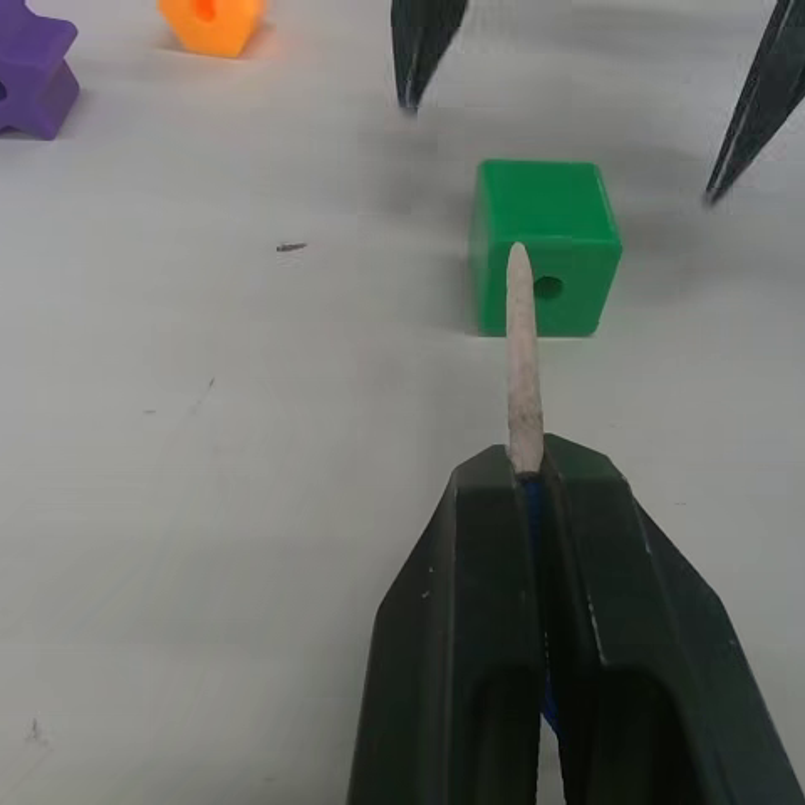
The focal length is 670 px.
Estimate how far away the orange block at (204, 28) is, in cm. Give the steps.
Real span: about 2.8 cm
Edge pixels: (171, 28), (255, 28)
Apparent span = 255 - 171 = 84 px
Depth = focal length * real span / apparent span = 670 * 2.8 / 84 = 22.3 cm
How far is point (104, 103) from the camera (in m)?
0.207
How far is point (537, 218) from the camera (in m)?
0.141
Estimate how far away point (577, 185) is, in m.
0.150
